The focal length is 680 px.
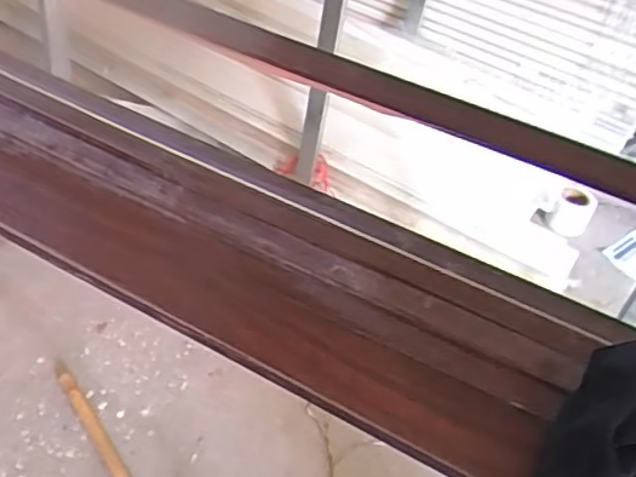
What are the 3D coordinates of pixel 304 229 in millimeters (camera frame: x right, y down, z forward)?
(-8, -6, 426)

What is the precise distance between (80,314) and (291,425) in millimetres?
531

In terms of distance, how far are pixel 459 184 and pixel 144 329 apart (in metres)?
0.854

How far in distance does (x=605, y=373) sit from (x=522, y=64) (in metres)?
1.628

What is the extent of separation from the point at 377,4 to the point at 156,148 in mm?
1621

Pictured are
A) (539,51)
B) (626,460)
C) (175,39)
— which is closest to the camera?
(626,460)

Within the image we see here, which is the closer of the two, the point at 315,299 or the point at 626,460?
the point at 626,460

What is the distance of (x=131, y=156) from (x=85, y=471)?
972 mm

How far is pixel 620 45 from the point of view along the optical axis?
1.566 metres

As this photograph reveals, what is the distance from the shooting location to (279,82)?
1.833 m

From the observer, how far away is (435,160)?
1.719 m

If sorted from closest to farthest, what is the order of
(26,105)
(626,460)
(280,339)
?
(626,460) → (280,339) → (26,105)

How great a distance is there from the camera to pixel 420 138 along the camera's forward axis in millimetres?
1695

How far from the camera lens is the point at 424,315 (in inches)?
14.97

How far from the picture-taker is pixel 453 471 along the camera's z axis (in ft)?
1.012

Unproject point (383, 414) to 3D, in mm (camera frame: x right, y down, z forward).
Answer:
(31, 84, 324)

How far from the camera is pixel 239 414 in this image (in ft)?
4.480

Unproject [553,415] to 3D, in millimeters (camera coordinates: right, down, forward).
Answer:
(114, 86, 331)

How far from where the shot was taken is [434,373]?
35.3 cm

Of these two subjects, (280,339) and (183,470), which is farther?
(183,470)

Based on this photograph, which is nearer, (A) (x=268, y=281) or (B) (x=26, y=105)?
(A) (x=268, y=281)

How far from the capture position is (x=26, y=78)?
524 mm
